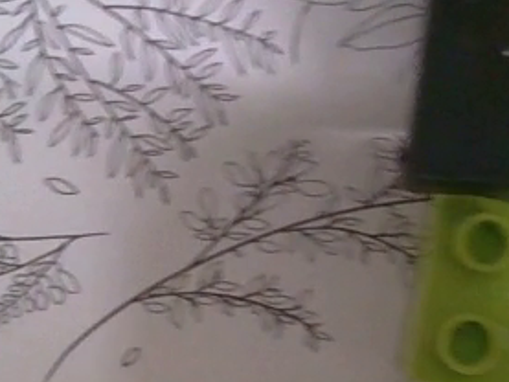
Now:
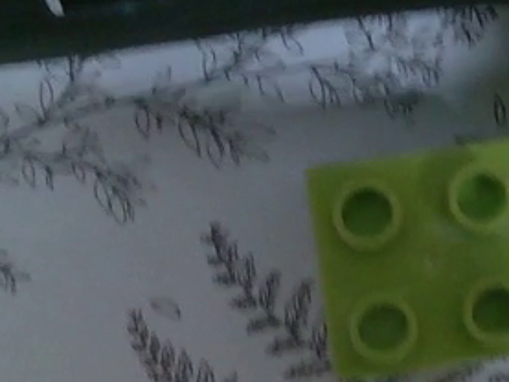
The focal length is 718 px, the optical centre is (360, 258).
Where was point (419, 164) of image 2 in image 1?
out of view
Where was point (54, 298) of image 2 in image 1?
[349, 361]
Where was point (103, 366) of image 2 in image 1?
out of view
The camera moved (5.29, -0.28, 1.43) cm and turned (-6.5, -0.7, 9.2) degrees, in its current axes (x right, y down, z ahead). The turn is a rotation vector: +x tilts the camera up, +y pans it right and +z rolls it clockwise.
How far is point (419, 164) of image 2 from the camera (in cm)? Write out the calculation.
Same point in image 1: out of view, so can't triangulate
Estimated depth ≈ 10.1 cm
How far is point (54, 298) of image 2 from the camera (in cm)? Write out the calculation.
Same point in image 1: (349, 361)
Lens distortion: small
With the camera's turn undone = (349, 361) rotated by (6.5, 0.7, -9.2) degrees = (368, 279)
Disparity in x = 368 - 54 = 314 px
Pixels from centre = 368 - 360 = 8 px
Depth = (focal length * move right - pixels from centre * move ahead) / disparity = (718 * 5.29 - 8 * 1.43) / 314 = (3798.22 - 11.44) / 314 = 3786.78 / 314 = 12.1 cm
